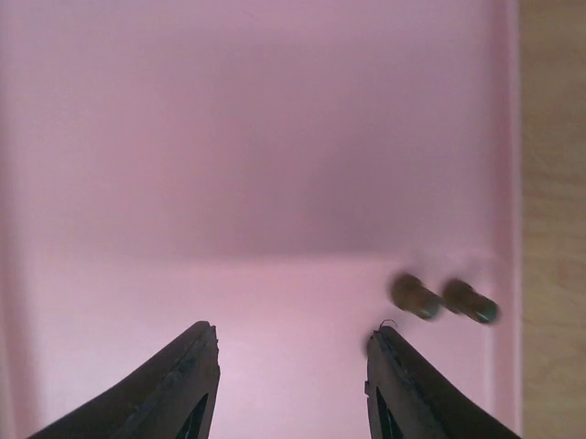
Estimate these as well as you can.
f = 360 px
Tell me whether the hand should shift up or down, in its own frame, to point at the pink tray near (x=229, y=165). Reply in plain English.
To aim directly at the pink tray near (x=229, y=165), the end effector must shift, in its own frame, up.
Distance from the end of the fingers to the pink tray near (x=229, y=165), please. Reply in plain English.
Distance from the claw tips to the pink tray near (x=229, y=165) is estimated at 8.8 centimetres.
